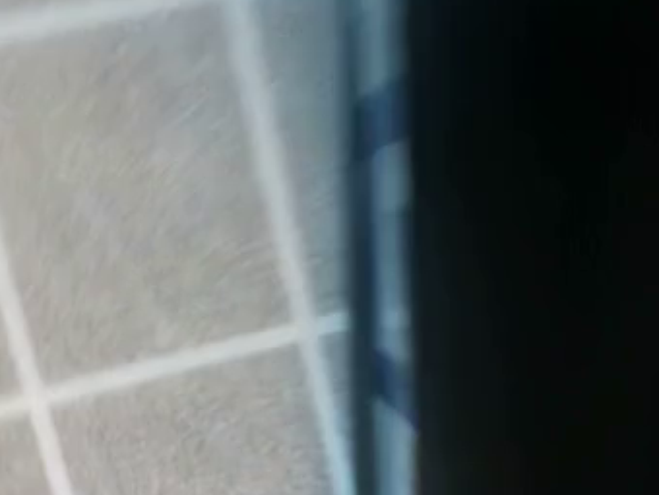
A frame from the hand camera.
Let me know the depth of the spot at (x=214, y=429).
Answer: Approx. 7.1 inches.
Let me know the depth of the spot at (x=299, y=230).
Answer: Approx. 7.0 inches.
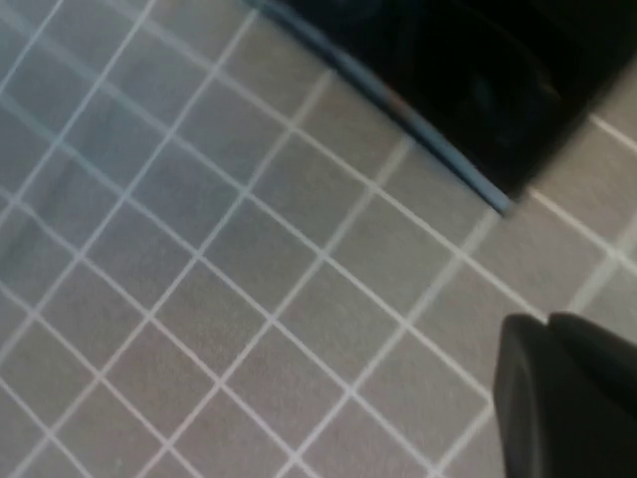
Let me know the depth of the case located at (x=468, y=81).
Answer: Approx. 10.4 inches.
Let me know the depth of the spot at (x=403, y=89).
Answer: Approx. 10.6 inches.
